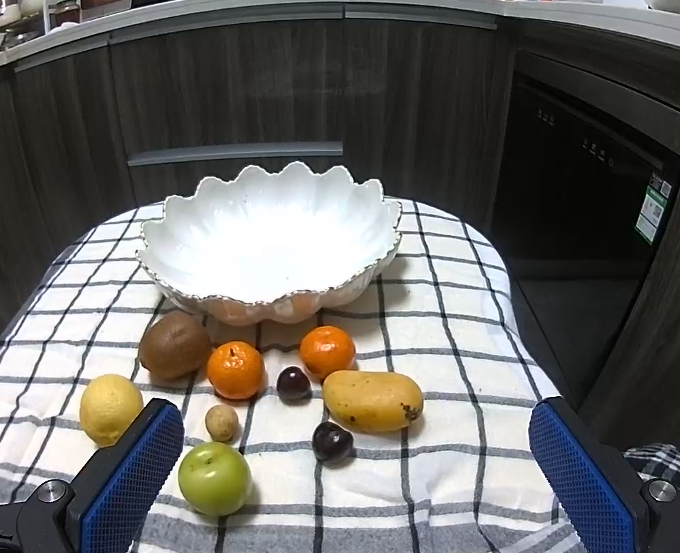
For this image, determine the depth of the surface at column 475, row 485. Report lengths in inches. Depth: 10.1 in.
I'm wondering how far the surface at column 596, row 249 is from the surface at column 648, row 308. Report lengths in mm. About 158 mm.
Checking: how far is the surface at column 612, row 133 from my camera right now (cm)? 49.9 cm.
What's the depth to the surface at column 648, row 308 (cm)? Looks like 43.9 cm.
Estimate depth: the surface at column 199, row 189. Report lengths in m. 0.516 m from the camera.
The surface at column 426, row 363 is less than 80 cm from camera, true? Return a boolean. True
